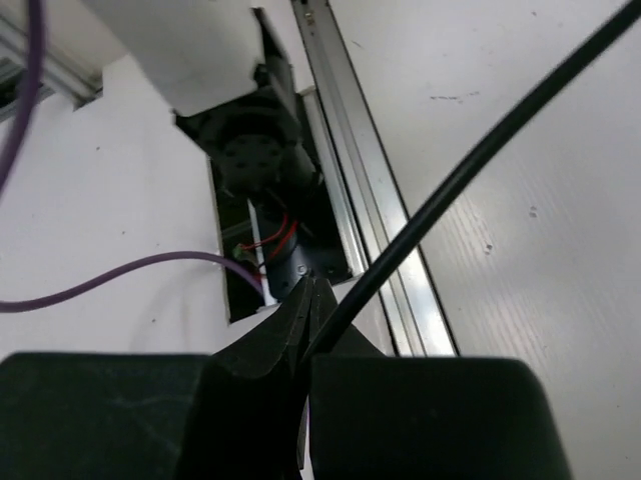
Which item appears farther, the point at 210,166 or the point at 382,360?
the point at 210,166

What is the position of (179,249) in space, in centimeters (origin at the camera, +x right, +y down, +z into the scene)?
(-14.4, 1.2, 37.7)

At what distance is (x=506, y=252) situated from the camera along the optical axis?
0.913ft

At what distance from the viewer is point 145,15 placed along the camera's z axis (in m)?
0.17

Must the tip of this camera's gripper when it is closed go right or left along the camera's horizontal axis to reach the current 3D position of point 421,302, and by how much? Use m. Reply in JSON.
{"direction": "right", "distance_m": 0.073}

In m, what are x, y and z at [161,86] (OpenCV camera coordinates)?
(-0.085, -0.077, 0.199)

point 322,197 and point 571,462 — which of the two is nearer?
point 571,462

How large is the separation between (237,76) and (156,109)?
308 mm

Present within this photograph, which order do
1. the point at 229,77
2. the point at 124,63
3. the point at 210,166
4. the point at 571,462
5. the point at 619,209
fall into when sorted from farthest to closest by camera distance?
the point at 124,63, the point at 210,166, the point at 619,209, the point at 571,462, the point at 229,77

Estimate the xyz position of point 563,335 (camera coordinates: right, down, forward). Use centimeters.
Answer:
(15.0, 6.3, 24.9)

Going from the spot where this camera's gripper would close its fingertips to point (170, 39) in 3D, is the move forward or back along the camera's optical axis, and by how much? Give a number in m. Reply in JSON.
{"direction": "forward", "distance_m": 0.029}

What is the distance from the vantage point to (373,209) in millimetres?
328

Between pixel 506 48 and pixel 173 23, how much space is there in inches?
11.17

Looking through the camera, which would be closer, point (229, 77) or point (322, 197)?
point (229, 77)

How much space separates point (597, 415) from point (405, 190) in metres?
0.20

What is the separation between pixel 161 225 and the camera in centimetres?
39.4

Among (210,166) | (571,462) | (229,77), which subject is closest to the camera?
(229,77)

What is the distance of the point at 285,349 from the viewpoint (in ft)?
0.27

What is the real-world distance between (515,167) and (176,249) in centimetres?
30.6

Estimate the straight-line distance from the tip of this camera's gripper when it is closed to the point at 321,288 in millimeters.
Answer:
21

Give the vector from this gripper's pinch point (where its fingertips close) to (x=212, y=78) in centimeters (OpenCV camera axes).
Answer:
(-5.4, -10.0, 5.1)

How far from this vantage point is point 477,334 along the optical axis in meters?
0.27

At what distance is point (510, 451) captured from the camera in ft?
0.09

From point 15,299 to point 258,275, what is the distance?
30.5 cm

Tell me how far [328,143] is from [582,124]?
0.20 meters

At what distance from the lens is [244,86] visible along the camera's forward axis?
20.9 cm

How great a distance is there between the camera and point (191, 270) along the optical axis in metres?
0.36
